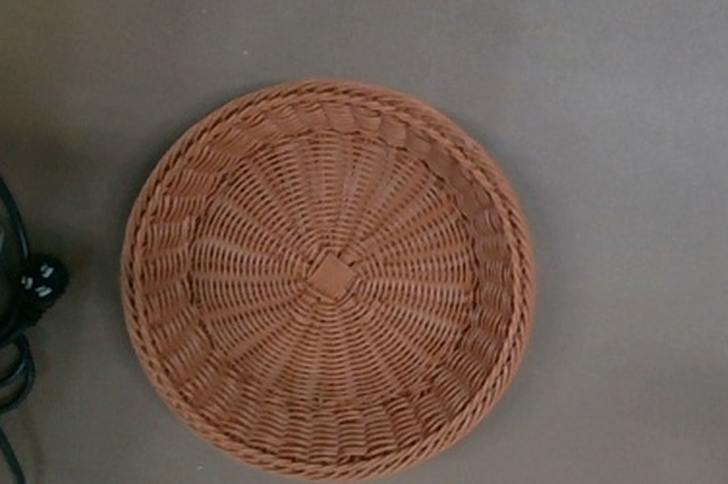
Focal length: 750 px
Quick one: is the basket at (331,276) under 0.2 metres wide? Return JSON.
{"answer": false}
